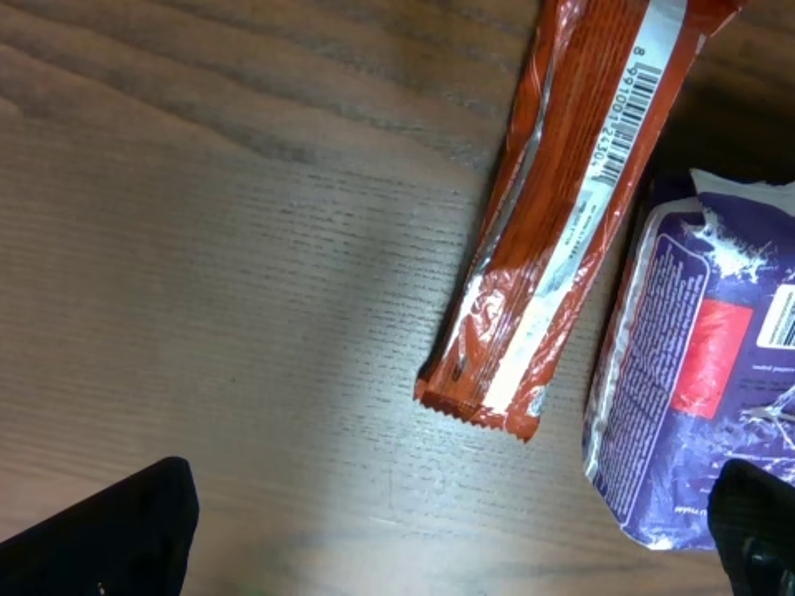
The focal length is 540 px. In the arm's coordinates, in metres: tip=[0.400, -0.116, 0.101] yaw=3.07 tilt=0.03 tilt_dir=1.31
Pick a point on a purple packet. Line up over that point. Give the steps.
Purple packet: at (787, 363)
Spot straight below the gripper: (451, 247)
Gap right in the picture: about 0.092 m
Gap up in the picture: about -0.006 m
Picture right, in the arm's axes = (cos(yaw), sin(yaw)) = (cos(3.07), sin(3.07)) = (-0.997, 0.072)
Picture up, in the arm's axes = (-sin(yaw), cos(yaw)) = (-0.072, -0.997)
Move = gap right * picture right + gap up * picture up = 0.092 * (-0.997, 0.072) + (-0.006) * (-0.072, -0.997) = (-0.091, 0.013) m
Goal = tip + move = (0.400, -0.116) + (-0.091, 0.013) = (0.309, -0.103) m
Distance to move = sqrt((-0.091)^2 + 0.013^2) = 0.092 m
Lined up already (within 0.02 m)? 0.092 >= 0.02, so no
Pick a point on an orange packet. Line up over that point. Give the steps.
Orange packet: at (615, 47)
Spot straight below the gripper: (451, 247)
Gap right in the picture: about 0.039 m
Gap up in the picture: about 0.068 m
Picture right, in the arm's axes = (cos(yaw), sin(yaw)) = (cos(3.07), sin(3.07)) = (-0.997, 0.072)
Picture up, in the arm's axes = (-sin(yaw), cos(yaw)) = (-0.072, -0.997)
Move = gap right * picture right + gap up * picture up = 0.039 * (-0.997, 0.072) + 0.068 * (-0.072, -0.997) = (-0.044, -0.065) m
Goal = tip + move = (0.400, -0.116) + (-0.044, -0.065) = (0.356, -0.181) m
Distance to move = sqrt((-0.044)^2 + (-0.065)^2) = 0.078 m
Lined up already (within 0.02 m)? 0.078 >= 0.02, so no
